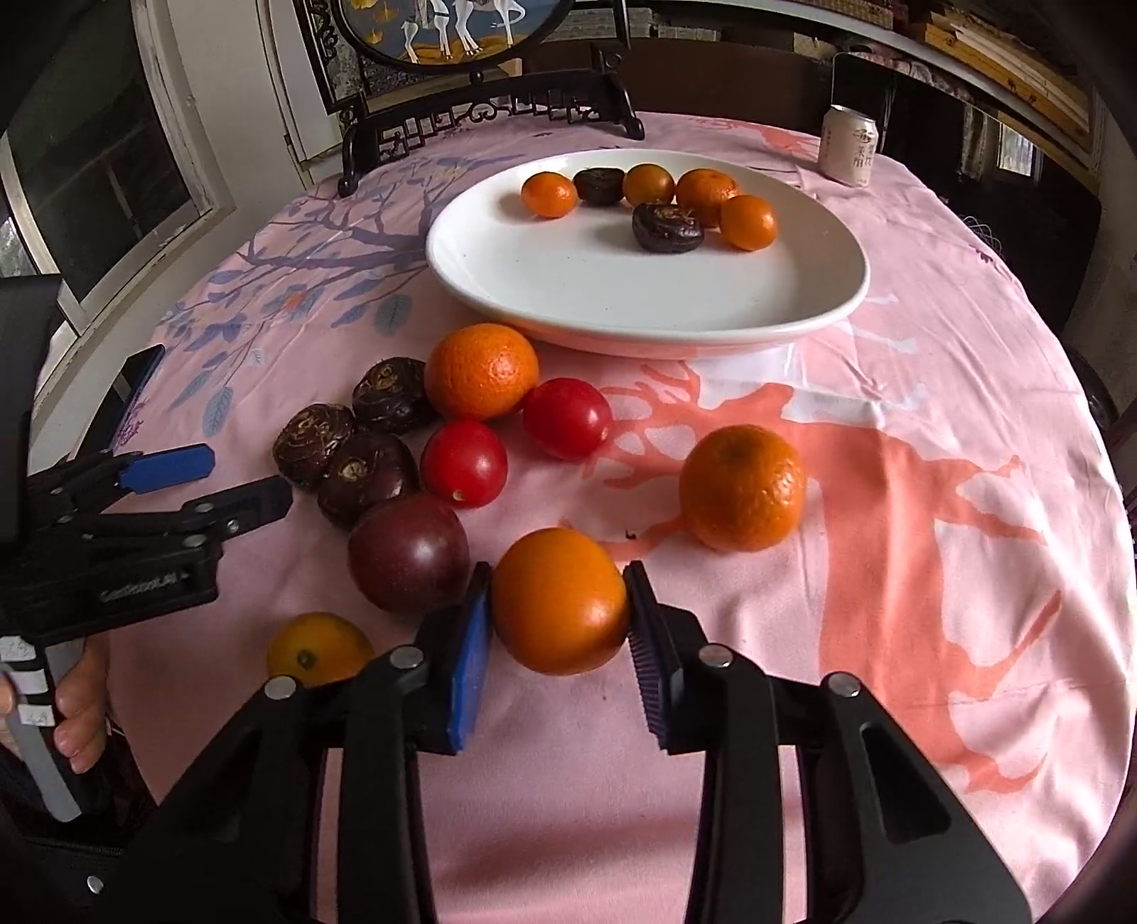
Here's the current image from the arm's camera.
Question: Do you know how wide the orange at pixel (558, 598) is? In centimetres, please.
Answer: 3.3

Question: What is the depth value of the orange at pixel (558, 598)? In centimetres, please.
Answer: 9.9

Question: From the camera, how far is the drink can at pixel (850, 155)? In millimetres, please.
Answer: 296

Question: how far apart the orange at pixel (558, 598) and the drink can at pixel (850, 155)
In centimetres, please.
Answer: 50.9

